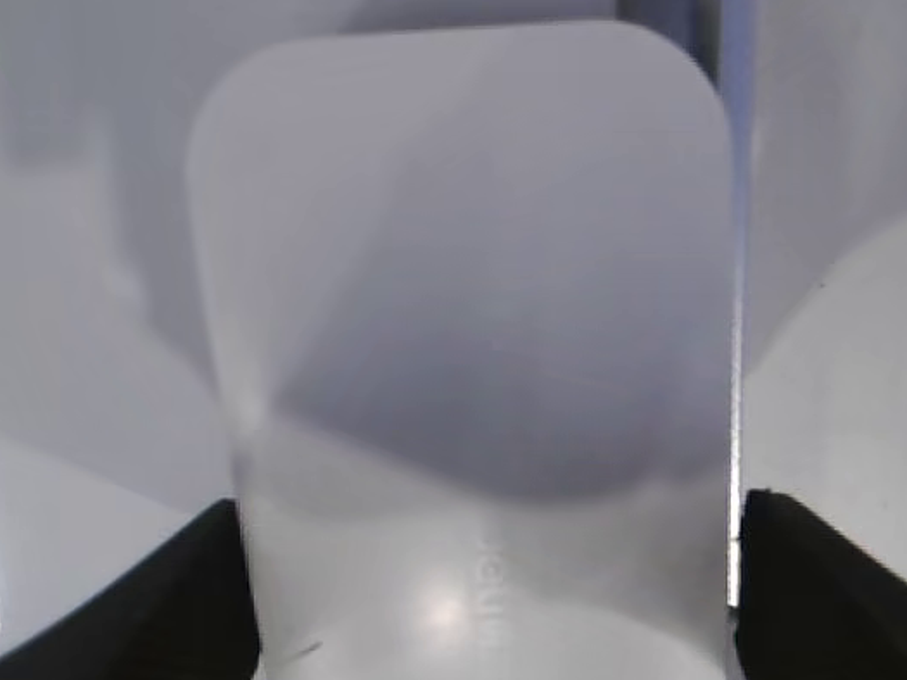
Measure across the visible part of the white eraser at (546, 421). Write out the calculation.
True span ≈ 6.1 cm
Opposite edges: (232, 432), (728, 415)
Apparent span = √((728 − 232)² + (432 − 415)²) = 496 px
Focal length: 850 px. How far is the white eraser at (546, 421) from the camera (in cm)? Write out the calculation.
Depth = focal length × true span / apparent span = 850 × 6.1 / 496 = 10.5 cm
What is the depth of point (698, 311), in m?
0.102
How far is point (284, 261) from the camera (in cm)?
9.8
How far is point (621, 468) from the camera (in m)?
0.107
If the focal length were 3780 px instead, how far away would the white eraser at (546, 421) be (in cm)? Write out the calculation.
Depth = focal length × true span / apparent span = 3780 × 6.1 / 496 = 46.5 cm
